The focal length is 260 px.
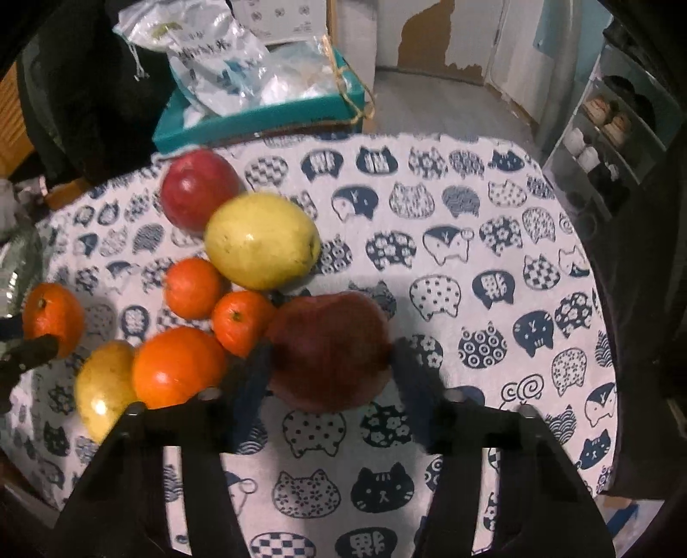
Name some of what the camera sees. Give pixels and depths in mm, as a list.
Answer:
- dark red apple (329, 348): 109 mm

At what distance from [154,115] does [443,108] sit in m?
1.15

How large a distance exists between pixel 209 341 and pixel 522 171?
12.87 inches

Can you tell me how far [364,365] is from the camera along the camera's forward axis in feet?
0.36

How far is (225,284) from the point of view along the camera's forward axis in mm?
186

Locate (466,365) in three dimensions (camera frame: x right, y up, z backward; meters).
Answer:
(0.096, -0.063, -0.165)

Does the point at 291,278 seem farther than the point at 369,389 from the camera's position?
Yes

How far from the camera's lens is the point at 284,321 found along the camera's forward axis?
12.1 centimetres

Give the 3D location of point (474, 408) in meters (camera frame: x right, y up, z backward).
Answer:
(0.045, -0.041, -0.068)

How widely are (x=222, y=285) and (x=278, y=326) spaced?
0.268ft

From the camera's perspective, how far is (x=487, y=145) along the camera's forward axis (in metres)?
0.23

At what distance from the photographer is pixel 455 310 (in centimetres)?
18.6

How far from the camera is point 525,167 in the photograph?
21.7 centimetres

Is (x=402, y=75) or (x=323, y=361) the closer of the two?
(x=323, y=361)

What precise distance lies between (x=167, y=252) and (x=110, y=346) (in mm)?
107

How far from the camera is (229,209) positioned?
16.0cm

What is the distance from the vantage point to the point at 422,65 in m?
1.09

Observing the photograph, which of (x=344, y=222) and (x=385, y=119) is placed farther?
(x=385, y=119)
